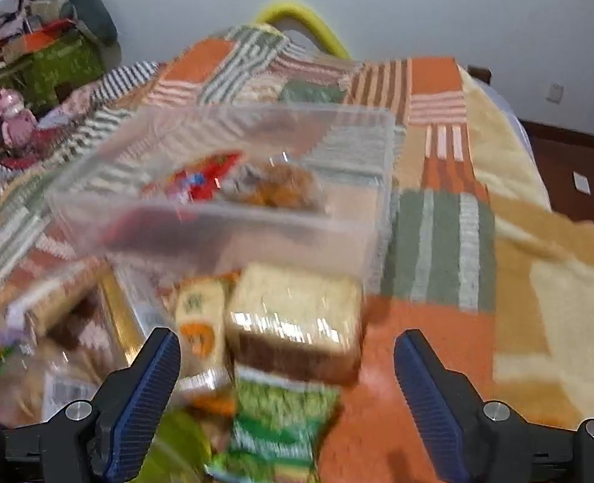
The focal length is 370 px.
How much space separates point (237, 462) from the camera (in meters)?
0.15

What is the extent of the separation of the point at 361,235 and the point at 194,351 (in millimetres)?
115

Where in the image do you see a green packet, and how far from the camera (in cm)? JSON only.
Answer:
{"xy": [280, 438], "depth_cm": 16.2}

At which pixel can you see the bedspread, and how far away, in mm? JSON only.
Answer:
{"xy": [508, 266], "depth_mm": 257}

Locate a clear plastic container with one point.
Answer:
(210,229)

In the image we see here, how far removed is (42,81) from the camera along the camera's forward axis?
1253mm

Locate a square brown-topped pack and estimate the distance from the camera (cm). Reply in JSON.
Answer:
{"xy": [296, 320], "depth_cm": 20.5}

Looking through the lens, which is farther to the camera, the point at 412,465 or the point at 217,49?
the point at 217,49

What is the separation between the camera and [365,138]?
327 mm

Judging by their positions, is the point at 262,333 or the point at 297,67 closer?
the point at 262,333

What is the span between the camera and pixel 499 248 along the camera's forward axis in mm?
269

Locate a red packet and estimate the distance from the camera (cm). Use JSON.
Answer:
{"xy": [198, 180], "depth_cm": 27.7}

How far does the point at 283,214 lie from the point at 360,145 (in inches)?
6.22

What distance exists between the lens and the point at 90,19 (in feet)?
4.46

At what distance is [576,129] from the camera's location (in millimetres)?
1476

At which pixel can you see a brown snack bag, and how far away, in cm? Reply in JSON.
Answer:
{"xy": [277, 183], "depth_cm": 29.0}

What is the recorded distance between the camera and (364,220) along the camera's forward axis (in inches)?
12.12

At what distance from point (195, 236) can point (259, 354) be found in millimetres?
87

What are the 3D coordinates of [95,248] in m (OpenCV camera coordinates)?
(-0.171, 0.006, 0.287)

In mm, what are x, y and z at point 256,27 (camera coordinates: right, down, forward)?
(-101, -550, 850)

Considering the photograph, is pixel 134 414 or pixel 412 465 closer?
pixel 134 414

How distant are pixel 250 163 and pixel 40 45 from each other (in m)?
1.61

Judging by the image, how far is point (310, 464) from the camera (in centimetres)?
15.3
